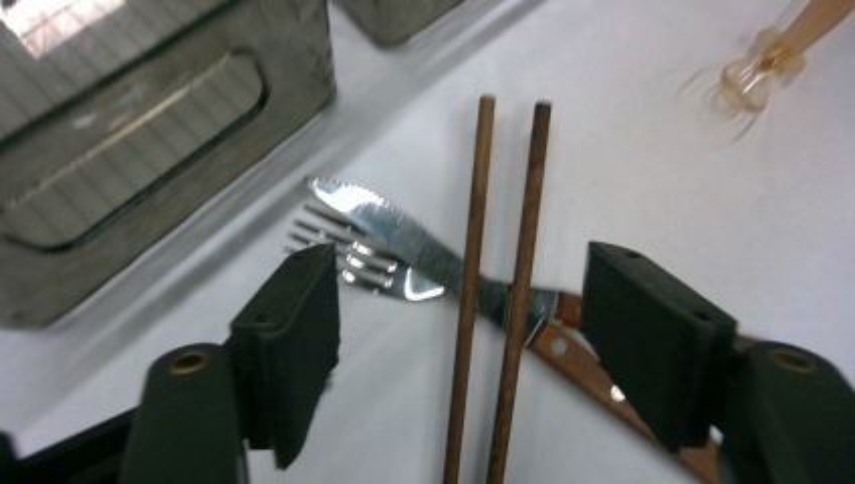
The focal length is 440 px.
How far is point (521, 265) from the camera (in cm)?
17.4
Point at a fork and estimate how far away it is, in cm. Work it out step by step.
Pixel: (372, 271)
Edge pixels: (294, 224), (436, 297)
Apparent size = sqrt((436 - 294)^2 + (297 - 224)^2) = 160 px
Real size ≈ 6.4 cm
Depth = focal length * real size / apparent size = 440 * 6.4 / 160 = 17.6 cm
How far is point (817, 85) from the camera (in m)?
0.222
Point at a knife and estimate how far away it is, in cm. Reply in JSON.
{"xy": [400, 234], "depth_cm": 17.8}
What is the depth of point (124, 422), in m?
0.061
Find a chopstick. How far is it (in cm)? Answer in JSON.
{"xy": [517, 311], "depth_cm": 16.8}
